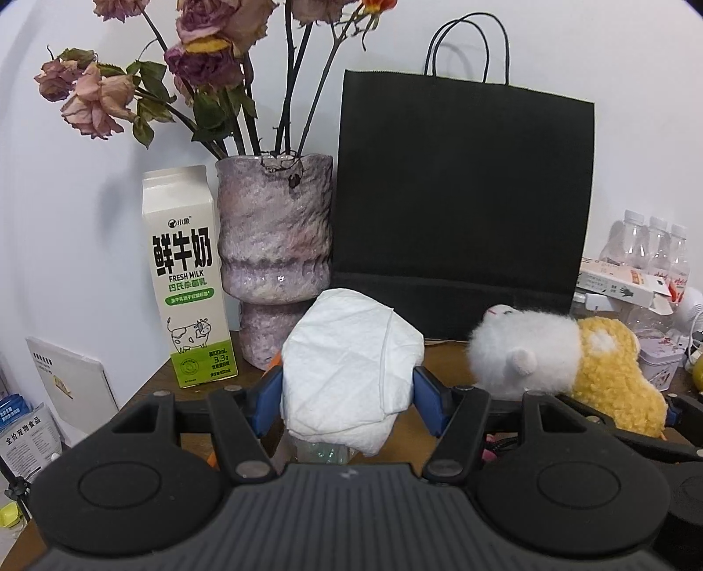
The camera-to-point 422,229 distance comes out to 0.299 m.
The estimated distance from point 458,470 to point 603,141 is 0.493 m.
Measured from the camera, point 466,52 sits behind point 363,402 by 0.180 m.
